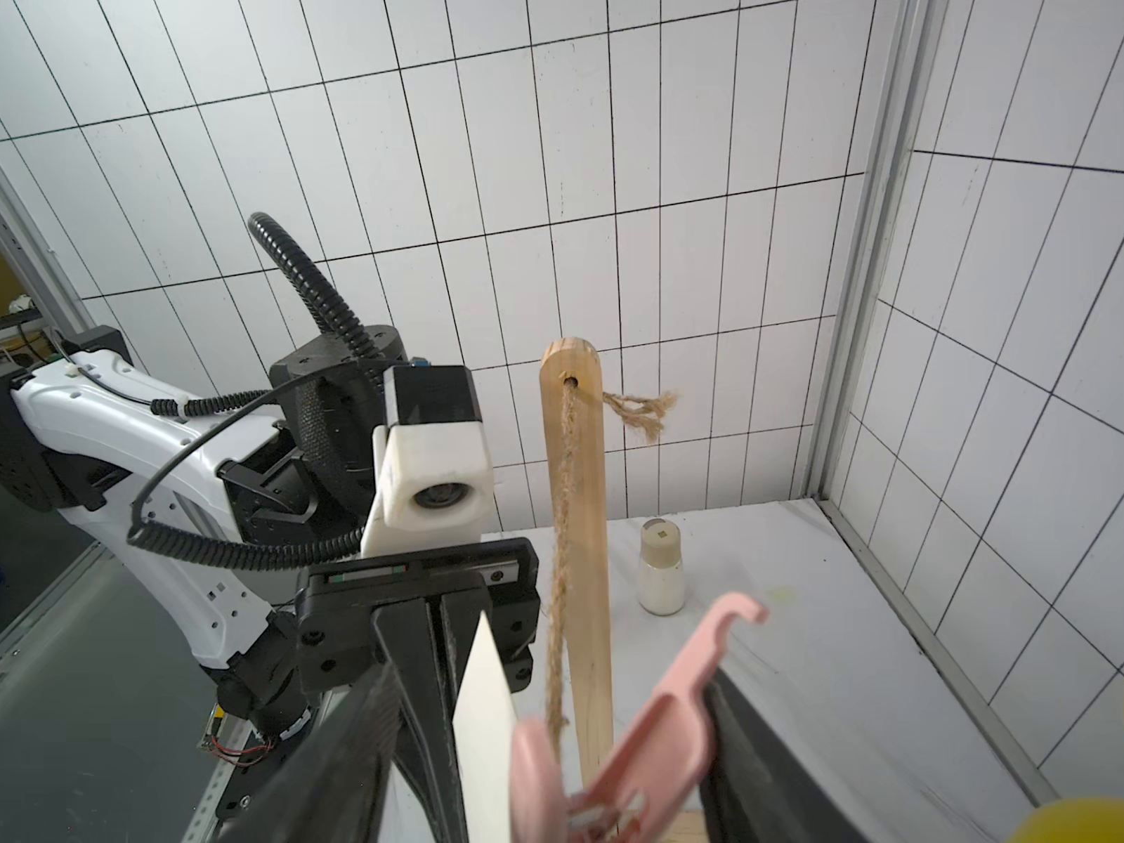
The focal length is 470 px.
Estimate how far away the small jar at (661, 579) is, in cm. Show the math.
Real size ≈ 12.5 cm
Opposite edges: (661, 518), (661, 615)
Size in the image = 615 - 518 = 97 px
Depth = focal length * real size / size in the image = 470 * 12.5 / 97 = 60.6 cm
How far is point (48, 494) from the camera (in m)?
0.365
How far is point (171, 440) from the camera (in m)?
0.321
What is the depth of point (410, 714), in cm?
15.6
